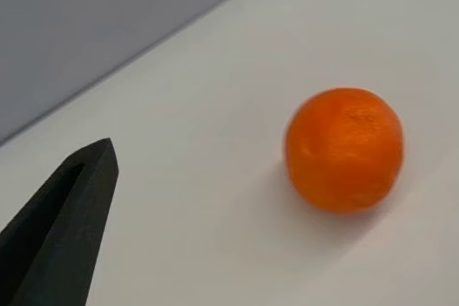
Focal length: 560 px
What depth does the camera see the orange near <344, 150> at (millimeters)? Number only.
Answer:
319
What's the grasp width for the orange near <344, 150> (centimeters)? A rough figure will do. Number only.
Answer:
7
